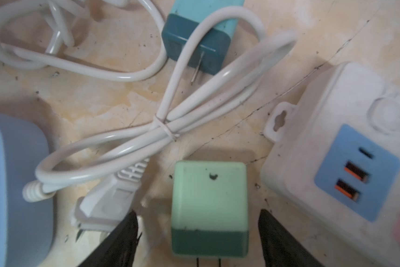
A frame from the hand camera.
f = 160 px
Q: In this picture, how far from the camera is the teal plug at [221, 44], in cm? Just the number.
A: 9.0
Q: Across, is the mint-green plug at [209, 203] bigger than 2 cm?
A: Yes
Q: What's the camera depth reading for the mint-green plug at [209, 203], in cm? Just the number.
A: 8.3
